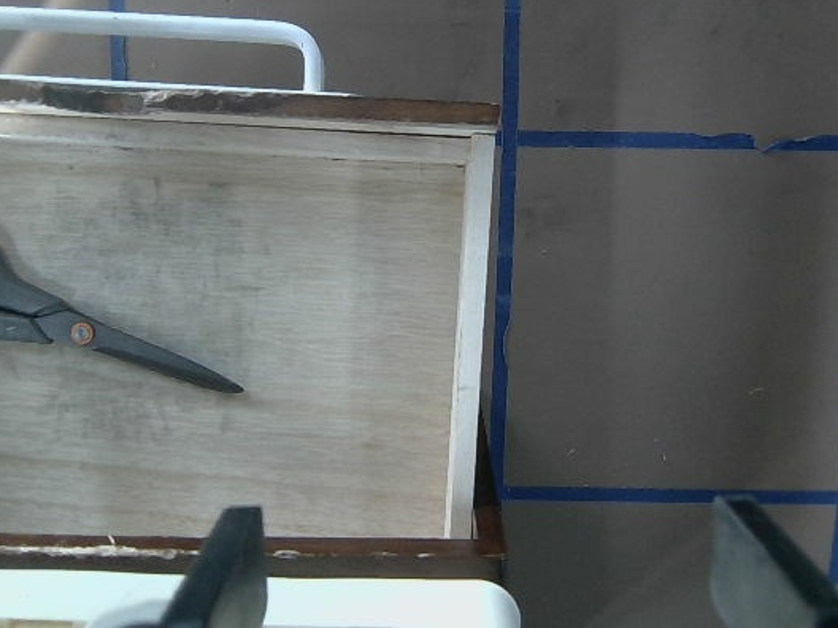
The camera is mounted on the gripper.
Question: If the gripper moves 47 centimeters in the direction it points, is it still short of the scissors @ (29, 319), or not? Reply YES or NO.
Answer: NO

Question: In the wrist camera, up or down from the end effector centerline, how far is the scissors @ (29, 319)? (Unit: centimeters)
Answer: up: 0.5 centimeters

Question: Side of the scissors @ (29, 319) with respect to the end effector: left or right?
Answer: left

